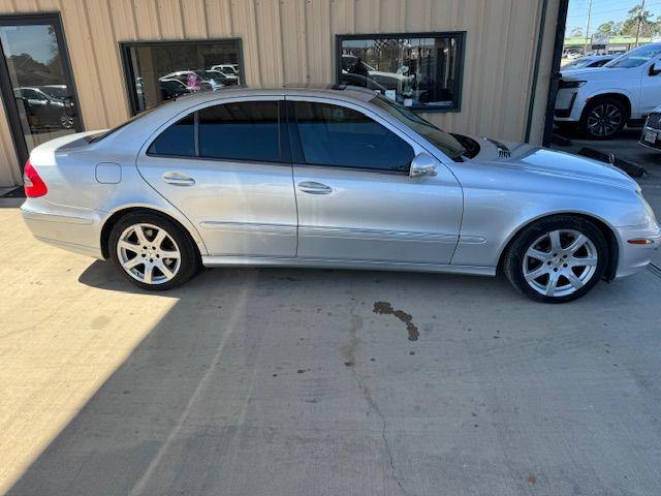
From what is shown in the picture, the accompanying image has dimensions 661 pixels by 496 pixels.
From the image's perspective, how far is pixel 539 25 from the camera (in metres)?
6.22

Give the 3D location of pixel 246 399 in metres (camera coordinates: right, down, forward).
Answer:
(-0.47, 0.84, 2.83)

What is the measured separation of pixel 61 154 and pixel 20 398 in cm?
193

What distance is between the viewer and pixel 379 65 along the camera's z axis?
21.6 ft

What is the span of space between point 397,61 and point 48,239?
463cm

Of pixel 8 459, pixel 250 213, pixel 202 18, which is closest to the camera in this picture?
pixel 8 459

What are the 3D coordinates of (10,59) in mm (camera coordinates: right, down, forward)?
(-4178, -2463, 6633)

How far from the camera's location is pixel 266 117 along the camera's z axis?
3760mm

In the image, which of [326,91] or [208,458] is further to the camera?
[326,91]

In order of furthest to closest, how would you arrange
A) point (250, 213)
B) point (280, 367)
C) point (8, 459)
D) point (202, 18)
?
point (202, 18), point (250, 213), point (280, 367), point (8, 459)

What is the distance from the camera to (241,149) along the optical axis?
3.76 metres

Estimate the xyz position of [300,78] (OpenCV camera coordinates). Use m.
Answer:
(-0.39, -2.20, 6.56)

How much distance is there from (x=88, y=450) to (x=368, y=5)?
567 centimetres

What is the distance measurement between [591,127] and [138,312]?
387 inches

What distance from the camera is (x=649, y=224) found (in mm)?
3609

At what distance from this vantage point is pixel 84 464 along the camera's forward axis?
2.40m

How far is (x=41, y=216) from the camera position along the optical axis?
3971mm

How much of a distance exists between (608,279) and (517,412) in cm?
164

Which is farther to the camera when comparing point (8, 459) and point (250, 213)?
point (250, 213)

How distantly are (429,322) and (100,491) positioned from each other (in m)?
2.23

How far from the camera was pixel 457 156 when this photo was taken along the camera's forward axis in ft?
12.3

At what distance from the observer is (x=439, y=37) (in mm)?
6371

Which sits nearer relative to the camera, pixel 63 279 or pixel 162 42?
pixel 63 279
